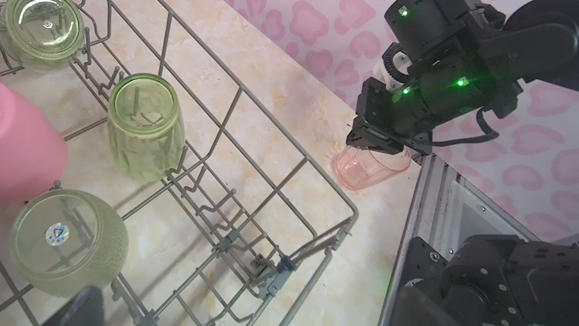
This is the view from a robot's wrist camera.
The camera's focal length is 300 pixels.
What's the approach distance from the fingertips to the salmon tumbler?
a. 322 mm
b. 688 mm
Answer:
a
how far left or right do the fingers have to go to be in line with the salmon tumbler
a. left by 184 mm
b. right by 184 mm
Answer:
b
